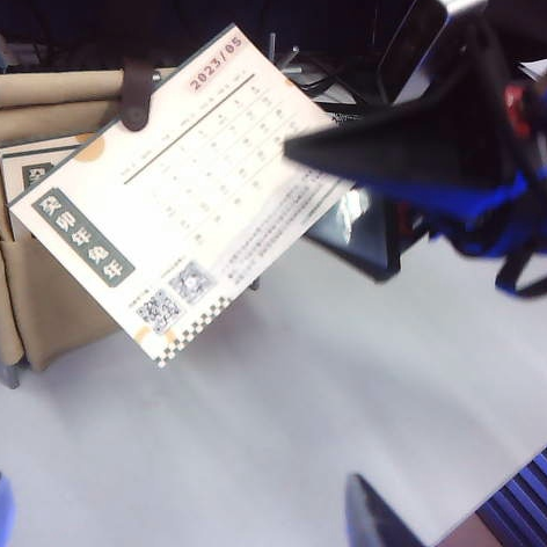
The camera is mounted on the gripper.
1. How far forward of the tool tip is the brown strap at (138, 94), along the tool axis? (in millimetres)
192
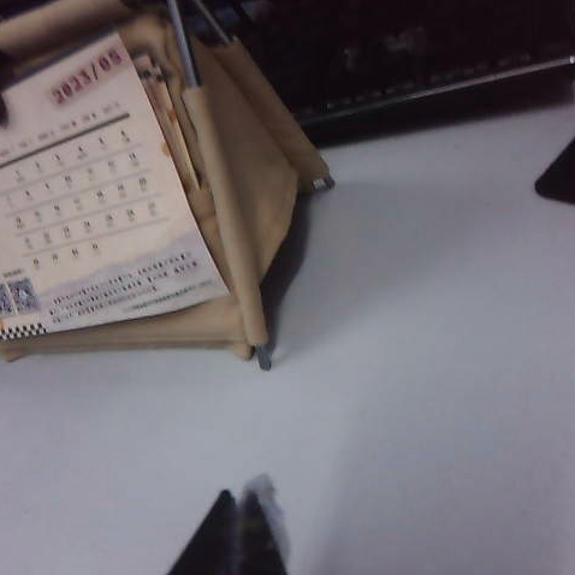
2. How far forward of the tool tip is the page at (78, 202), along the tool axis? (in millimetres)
168
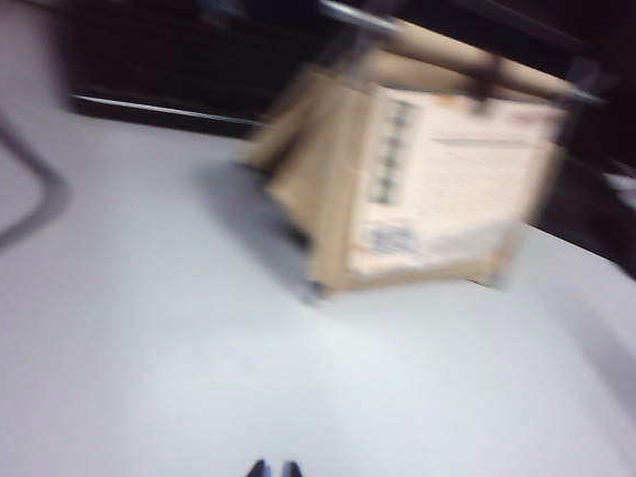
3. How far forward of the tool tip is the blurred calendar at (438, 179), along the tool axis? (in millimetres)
252
